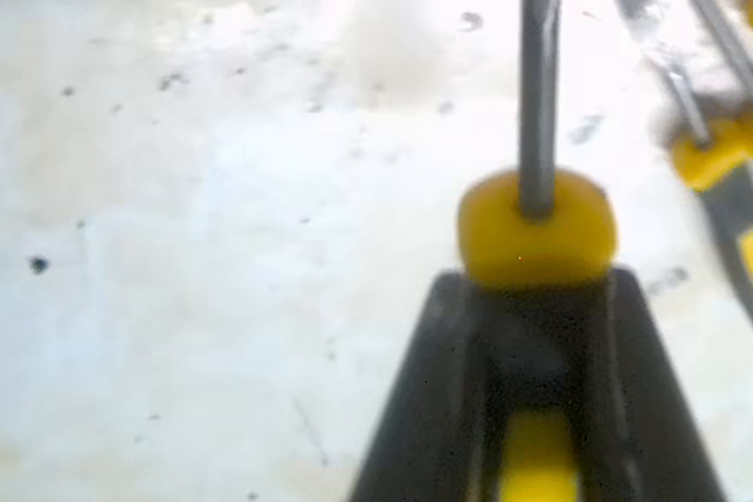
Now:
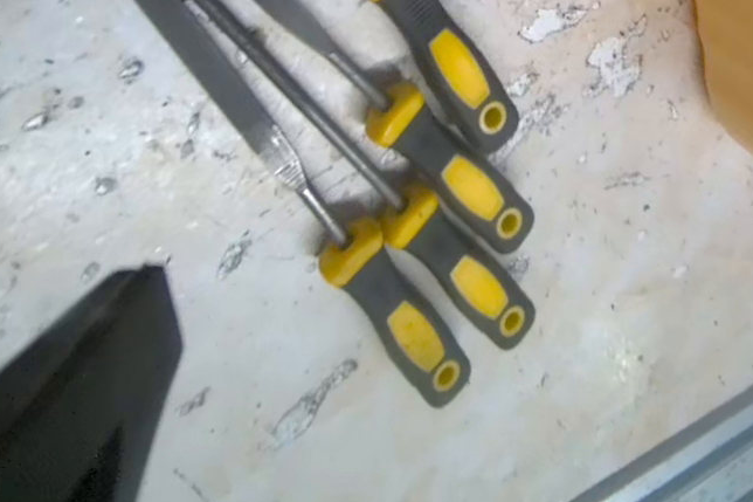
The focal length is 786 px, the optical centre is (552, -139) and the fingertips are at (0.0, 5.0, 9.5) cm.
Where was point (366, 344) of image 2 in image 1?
[699, 257]
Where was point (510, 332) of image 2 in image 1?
out of view
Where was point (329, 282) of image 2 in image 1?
[680, 181]
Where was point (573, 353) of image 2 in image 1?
out of view
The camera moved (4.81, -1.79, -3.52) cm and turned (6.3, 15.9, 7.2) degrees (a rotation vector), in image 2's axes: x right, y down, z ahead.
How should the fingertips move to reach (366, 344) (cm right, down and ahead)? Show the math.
In image 1: (699, 257)
Lens distortion: small
Corrected for the turn = (699, 257) rotated by (-6.3, -15.9, -7.2) degrees = (538, 353)
Shift in x = 538 - 366 = 172 px
Pixels from centre = 538 - 552 = -14 px
Depth = (focal length · move right - pixels from centre · move ahead) / shift = (786 · 4.81 - (-14) · (-3.52)) / 172 = (3780.66 - 49.28) / 172 = 3731.38 / 172 = 21.7 cm
Right of the camera ≈ -5.1 cm
Down from the camera ≈ 12.5 cm
From the fingertips = (right, down, depth) - fingertips = (-5.1, 12.5, 21.7) - (0.0, 5.0, 9.5) = (-5.1, 7.5, 12.2) cm
Between the fingers? no
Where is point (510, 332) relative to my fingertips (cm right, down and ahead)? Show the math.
In image 1: out of view, so can't triangulate
Estimated depth ≈ 22.9 cm
Right of the camera ≈ -1.2 cm
Down from the camera ≈ 12.9 cm
From the fingertips = (right, down, depth) - fingertips = (-1.2, 12.9, 22.9) - (0.0, 5.0, 9.5) = (-1.2, 7.9, 13.4) cm
Between the fingers? no
